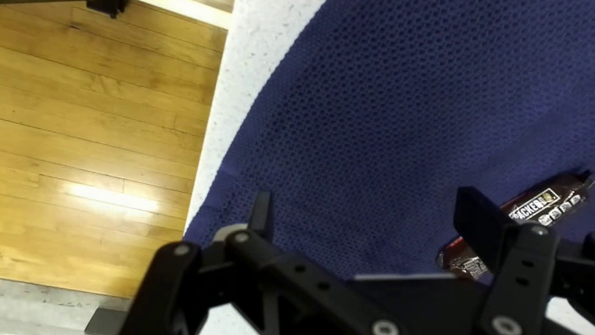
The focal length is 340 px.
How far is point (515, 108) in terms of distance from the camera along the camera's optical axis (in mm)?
245

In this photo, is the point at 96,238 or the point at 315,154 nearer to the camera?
the point at 315,154

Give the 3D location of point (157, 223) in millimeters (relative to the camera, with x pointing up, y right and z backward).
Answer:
(-227, -544, -1294)

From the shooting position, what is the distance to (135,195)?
123.5cm

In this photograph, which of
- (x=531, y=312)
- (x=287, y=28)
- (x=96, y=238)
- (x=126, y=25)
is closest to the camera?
(x=531, y=312)

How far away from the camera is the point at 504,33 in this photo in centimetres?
22.1

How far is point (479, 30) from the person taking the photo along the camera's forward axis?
0.22 metres

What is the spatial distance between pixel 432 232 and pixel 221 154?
0.621 feet

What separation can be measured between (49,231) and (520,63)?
154.9 centimetres

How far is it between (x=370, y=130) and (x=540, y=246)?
156 millimetres

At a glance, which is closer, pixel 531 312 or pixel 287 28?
pixel 531 312

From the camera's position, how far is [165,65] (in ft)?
3.42

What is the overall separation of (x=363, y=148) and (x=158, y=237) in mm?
1263

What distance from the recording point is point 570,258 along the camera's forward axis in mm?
106

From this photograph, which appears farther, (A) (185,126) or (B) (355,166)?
(A) (185,126)

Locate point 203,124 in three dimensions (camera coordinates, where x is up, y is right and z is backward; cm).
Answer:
(13.0, -32.3, -113.5)

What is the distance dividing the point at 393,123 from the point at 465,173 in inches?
2.98

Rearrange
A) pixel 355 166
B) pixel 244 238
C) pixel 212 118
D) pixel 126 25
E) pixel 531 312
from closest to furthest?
pixel 531 312, pixel 244 238, pixel 212 118, pixel 355 166, pixel 126 25

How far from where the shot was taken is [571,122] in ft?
0.83

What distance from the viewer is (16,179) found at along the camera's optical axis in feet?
3.86

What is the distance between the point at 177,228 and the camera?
1311 millimetres

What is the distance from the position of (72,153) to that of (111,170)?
0.13 meters

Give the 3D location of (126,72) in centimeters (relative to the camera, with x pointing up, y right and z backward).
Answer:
(28.0, -53.5, -104.4)
